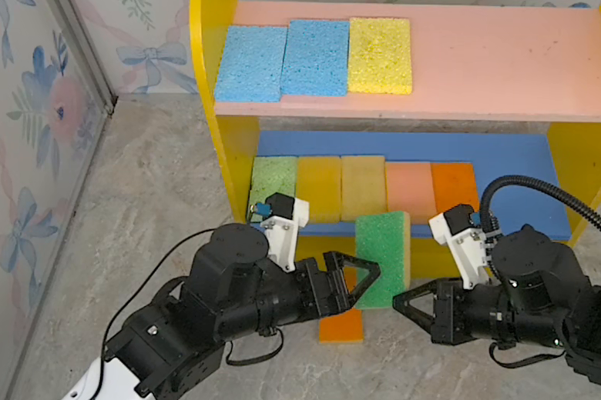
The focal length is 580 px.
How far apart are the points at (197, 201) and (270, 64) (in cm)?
47.1
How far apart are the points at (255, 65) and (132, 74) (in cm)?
65.5
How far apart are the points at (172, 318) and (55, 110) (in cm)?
69.3
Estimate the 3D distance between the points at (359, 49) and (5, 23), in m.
0.607
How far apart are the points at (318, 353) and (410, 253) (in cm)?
28.7
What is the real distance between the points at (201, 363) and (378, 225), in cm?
28.1
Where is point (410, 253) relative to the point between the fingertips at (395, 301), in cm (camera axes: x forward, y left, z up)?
2.0, -2.0, 5.4
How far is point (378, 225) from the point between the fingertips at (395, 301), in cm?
9.6
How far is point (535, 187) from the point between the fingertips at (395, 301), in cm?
24.4
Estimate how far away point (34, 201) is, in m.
0.996
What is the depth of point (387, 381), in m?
0.862
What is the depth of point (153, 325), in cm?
52.6
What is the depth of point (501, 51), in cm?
72.3
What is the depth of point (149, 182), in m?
1.092
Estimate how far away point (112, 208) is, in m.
1.054
